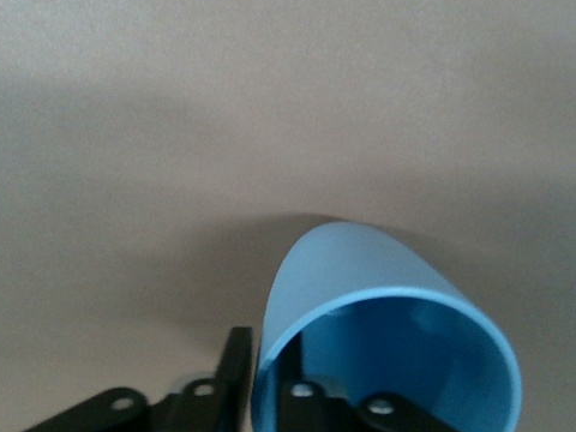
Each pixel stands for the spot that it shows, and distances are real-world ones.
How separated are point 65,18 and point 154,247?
0.358 ft

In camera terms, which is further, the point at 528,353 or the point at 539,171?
the point at 528,353

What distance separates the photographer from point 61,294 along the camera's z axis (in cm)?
23.2

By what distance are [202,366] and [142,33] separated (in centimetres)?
16.5

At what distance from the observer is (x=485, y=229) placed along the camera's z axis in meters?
0.228

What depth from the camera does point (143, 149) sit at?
0.213 m

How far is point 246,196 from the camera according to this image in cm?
22.1

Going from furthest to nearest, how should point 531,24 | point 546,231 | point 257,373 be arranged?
point 546,231
point 531,24
point 257,373

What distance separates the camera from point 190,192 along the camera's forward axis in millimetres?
219

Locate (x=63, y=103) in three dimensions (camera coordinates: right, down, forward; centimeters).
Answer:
(-10.1, -5.0, 20.7)

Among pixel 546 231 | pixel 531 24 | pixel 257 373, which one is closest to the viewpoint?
pixel 257 373

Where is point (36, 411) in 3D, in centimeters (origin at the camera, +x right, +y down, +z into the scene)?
(-13.3, 10.3, 24.9)

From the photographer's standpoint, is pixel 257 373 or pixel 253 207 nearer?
pixel 257 373

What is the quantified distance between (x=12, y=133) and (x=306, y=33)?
14.0cm

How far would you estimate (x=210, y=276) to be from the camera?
23.1 centimetres

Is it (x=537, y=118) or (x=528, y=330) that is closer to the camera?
(x=537, y=118)

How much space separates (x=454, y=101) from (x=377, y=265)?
0.348ft

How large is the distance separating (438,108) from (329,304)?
13.1 cm

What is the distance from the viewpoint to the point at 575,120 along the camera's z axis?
0.215 metres

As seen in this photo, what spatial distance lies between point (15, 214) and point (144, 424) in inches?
5.94

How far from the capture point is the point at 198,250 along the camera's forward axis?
227 millimetres

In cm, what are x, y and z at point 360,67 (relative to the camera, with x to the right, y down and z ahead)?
(3.3, -6.7, 20.6)

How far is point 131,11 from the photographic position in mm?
197
